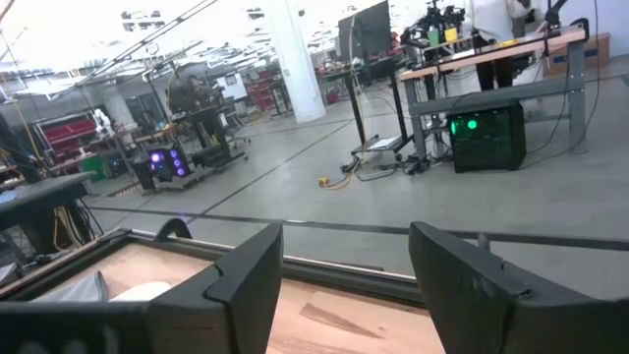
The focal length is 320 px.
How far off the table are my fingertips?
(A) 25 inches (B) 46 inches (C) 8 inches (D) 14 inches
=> (C) 8 inches
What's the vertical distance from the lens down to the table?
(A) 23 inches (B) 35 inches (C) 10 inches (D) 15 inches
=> (C) 10 inches
